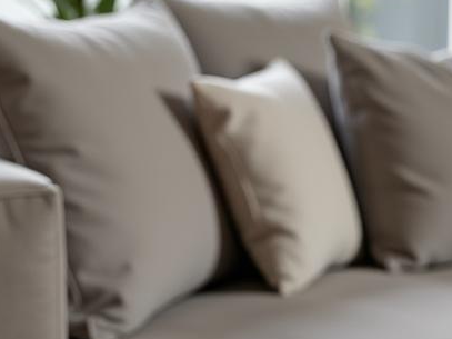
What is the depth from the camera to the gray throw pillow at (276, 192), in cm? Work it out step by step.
Opposite edges: (215, 76), (298, 292)
True size across the view ~ 35.5 cm
Size in pixels = sqrt((298 - 215)**2 + (292 - 76)**2) = 231 px
Focal length ~ 1520 px
Distance from the camera = focal length * true size / size in pixels = 1520 * 35.5 / 231 = 233.6 cm
